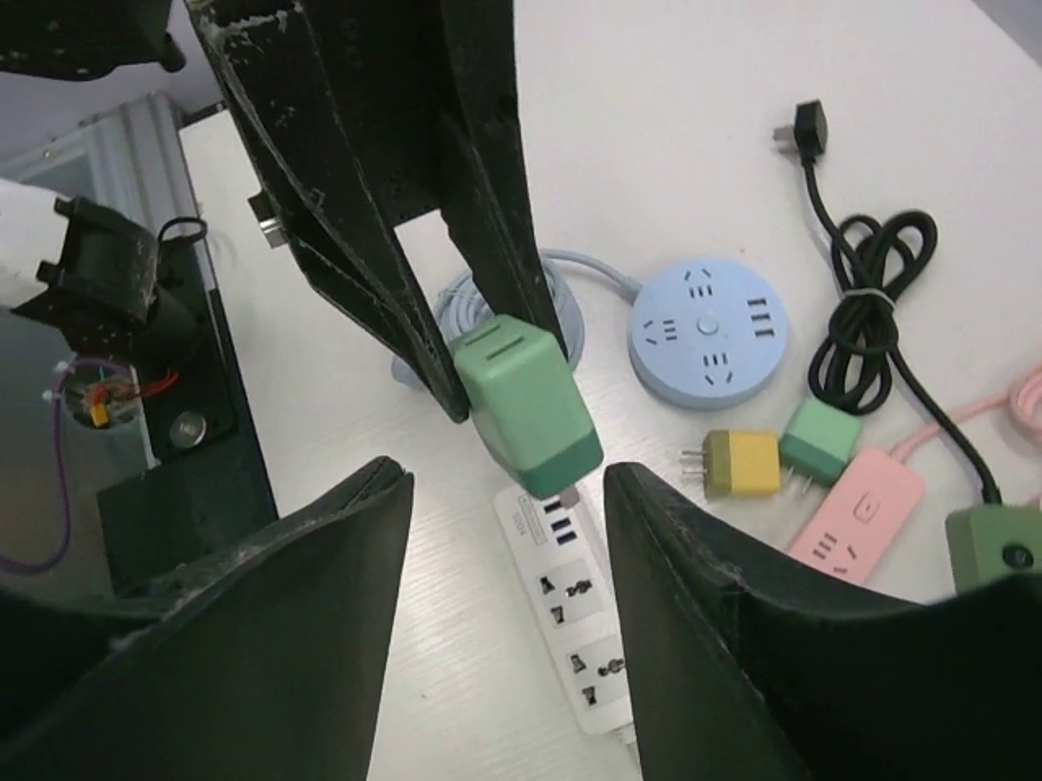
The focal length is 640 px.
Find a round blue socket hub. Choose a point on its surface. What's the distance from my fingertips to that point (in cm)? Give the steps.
Where the fingertips would meet: pixel (506, 465), depth ≈ 14.9 cm
Round blue socket hub: pixel (710, 324), depth ≈ 44.8 cm
Ahead = object depth − fingertip depth = 44.8 − 14.9 = 29.9 cm
Right of the fingertips ≈ 13.8 cm
Down from the fingertips ≈ -6.2 cm
Total distance = √(ahead² + right² + down²) = √(29.9² + 13.8² + (-6.2)²) = 33.5 cm
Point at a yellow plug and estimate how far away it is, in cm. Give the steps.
Position in the image: (739, 459)
Edge pixels: (704, 464), (779, 462)
Size in the image = √((779 − 704)² + (464 − 462)²) = 75 px
Actual size ≈ 4.7 cm
Distance = focal length × actual size / size in the image = 640 × 4.7 / 75 = 40.1 cm
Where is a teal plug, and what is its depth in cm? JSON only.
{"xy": [529, 414], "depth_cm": 17.7}
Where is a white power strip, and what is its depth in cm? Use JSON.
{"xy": [551, 537], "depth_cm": 41.3}
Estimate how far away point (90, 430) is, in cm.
52.2
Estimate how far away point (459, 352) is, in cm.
19.0
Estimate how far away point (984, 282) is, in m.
0.461
